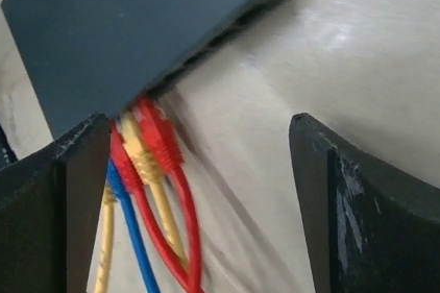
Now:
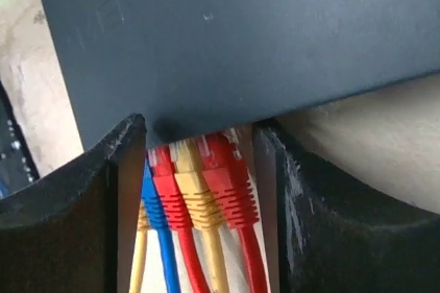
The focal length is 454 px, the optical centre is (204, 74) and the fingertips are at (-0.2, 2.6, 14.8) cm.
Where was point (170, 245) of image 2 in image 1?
[131, 208]
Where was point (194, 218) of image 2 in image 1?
[142, 176]
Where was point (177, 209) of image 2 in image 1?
[130, 173]
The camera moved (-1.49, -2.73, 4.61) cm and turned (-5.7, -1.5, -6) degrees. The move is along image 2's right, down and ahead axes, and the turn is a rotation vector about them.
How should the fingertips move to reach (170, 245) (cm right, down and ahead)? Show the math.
In image 1: (131, 208)
Lens distortion: small
With the camera's turn undone = (131, 208) rotated by (5.7, 1.5, 6) degrees = (134, 152)
Disparity in y = 152 - 245 = -93 px
Pixels from centre = 152 - 74 = 78 px
Depth = (focal length * move down - pixels from centre * move ahead) / disparity = (454 * (-2.73) - 78 * 4.61) / (-93) = (-1239.42 - 359.58) / (-93) = -1599 / (-93) = 17.2 cm
Right of the camera = (x - centre x) * depth / focal length = (170 - 204) * 17.2 / 454 = -1.3 cm
Down from the camera = (y - centre y) * depth / focal length = (245 - 74) * 17.2 / 454 = 6.5 cm
Offset = (right, down, depth) - fingertips = (-1.3, 6.5, 17.2) - (-0.2, 2.6, 14.8) = (-1.1, 3.9, 2.4) cm
Between the fingers? no
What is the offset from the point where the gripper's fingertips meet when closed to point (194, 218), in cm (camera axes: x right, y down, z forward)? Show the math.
In image 1: (142, 176)
Lens distortion: small
With the camera's turn undone = (142, 176) rotated by (5.7, 1.5, 6) degrees = (147, 123)
Disparity in y = 123 - 218 = -95 px
Pixels from centre = 123 - 74 = 49 px
Depth = (focal length * move down - pixels from centre * move ahead) / disparity = (454 * (-2.73) - 49 * 4.61) / (-95) = (-1239.42 - 225.89) / (-95) = -1465.31 / (-95) = 15.4 cm
Right of the camera = (x - centre x) * depth / focal length = (194 - 204) * 15.4 / 454 = -0.3 cm
Down from the camera = (y - centre y) * depth / focal length = (218 - 74) * 15.4 / 454 = 4.9 cm
Offset = (right, down, depth) - fingertips = (-0.3, 4.9, 15.4) - (-0.2, 2.6, 14.8) = (-0.1, 2.3, 0.6) cm
Between the fingers? no
